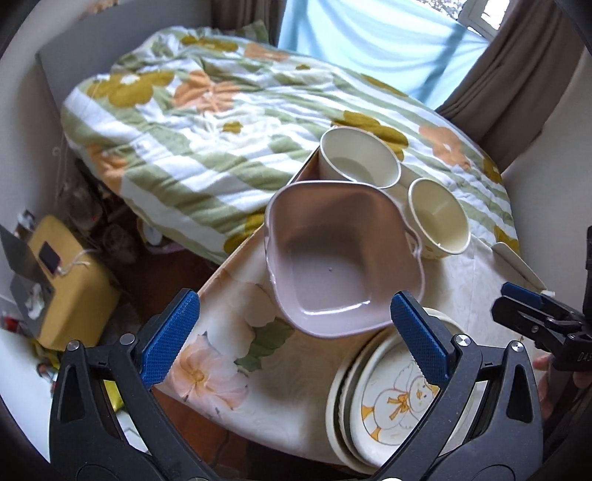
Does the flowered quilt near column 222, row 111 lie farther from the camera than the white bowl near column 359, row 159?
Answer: yes
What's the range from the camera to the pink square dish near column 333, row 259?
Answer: roughly 24.4 centimeters
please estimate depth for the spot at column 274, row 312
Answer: roughly 20.6 centimeters
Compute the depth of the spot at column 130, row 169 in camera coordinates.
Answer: roughly 45.3 centimeters
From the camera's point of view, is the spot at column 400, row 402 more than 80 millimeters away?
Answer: yes
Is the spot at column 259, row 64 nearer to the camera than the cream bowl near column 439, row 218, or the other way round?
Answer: the cream bowl near column 439, row 218
